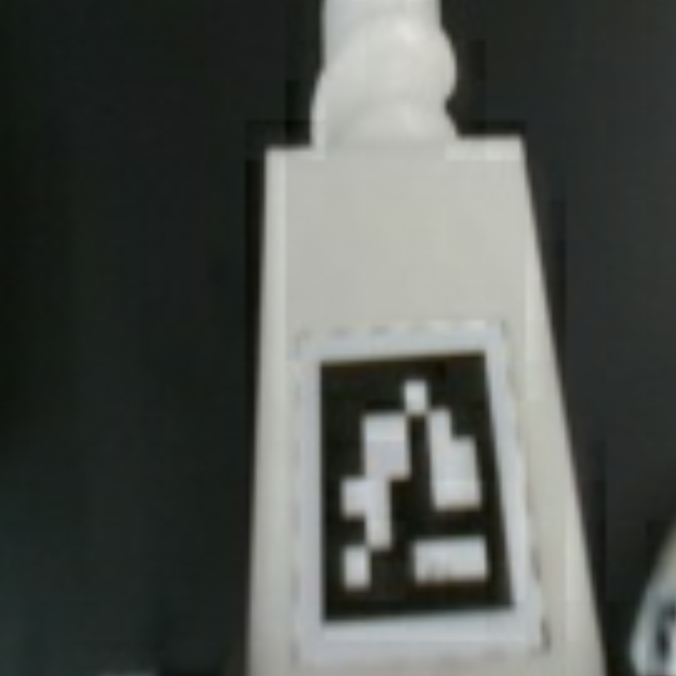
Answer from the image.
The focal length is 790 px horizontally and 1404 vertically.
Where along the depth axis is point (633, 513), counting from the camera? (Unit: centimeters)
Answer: 18.5cm.
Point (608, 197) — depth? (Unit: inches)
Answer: 7.7in.
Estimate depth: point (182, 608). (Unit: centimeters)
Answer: 19.3cm.
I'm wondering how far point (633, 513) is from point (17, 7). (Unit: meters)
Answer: 0.175m.
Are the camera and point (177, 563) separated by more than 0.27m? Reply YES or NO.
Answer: NO.
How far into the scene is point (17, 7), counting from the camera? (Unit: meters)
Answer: 0.217m.
